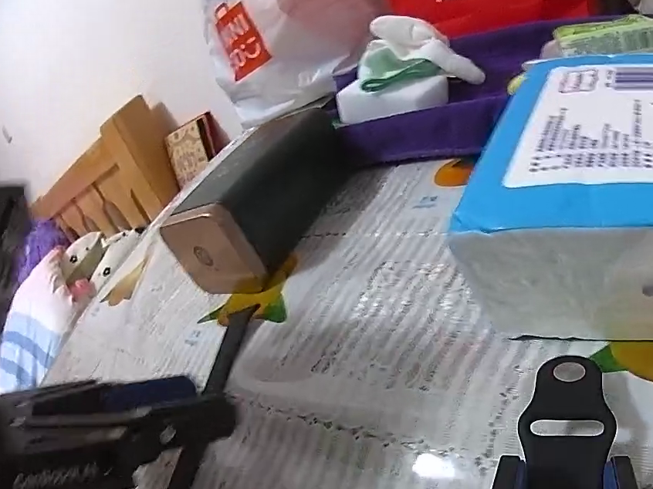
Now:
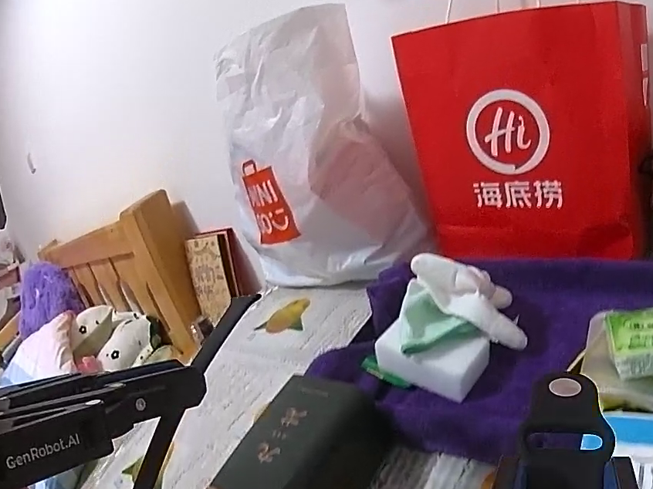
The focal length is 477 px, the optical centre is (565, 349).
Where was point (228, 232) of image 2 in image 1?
[206, 115]
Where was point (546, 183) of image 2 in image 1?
out of view
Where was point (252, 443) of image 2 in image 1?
[212, 174]
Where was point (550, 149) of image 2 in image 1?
out of view
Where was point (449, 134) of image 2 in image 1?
out of view
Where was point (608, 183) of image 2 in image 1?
out of view
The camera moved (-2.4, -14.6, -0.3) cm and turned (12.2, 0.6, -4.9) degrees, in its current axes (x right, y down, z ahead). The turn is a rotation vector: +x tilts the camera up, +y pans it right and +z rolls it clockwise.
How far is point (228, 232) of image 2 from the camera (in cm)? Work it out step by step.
Match in image 1: (206, 115)
Lens distortion: too large to triangulate
Depth ≈ 74.3 cm
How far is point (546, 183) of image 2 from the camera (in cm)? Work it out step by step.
Match in image 1: out of view, so can't triangulate
Depth ≈ 43.6 cm
